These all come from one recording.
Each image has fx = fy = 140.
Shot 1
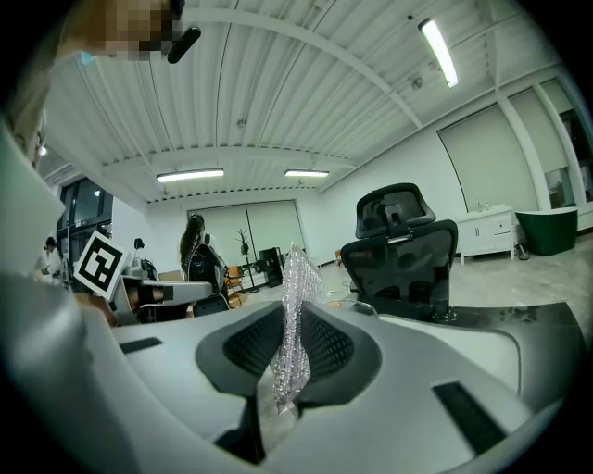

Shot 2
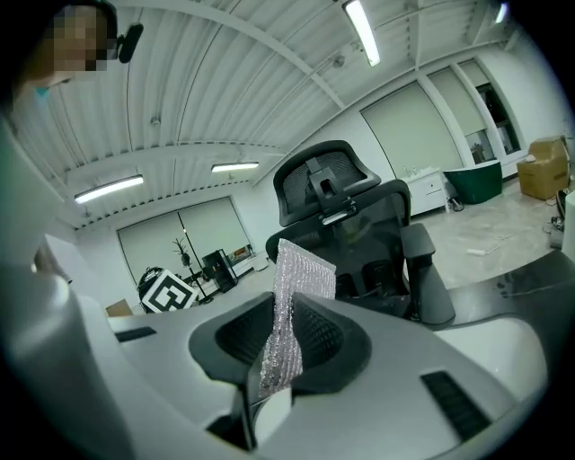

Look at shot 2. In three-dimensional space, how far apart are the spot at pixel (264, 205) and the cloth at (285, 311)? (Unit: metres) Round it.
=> 5.0 m
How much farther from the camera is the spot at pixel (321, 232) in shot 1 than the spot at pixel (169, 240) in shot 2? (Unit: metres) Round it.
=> 2.1 m
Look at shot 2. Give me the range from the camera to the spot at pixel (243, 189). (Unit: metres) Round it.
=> 4.6 m
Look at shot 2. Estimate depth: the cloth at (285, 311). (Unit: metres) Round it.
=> 0.1 m
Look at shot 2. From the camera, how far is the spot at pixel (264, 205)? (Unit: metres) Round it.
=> 4.9 m
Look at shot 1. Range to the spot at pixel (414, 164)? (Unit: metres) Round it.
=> 2.3 m
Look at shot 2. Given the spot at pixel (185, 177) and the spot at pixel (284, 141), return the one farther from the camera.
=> the spot at pixel (284, 141)
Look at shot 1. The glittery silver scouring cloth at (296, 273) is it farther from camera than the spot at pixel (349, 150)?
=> nope
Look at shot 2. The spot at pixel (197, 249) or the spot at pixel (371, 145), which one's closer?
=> the spot at pixel (371, 145)
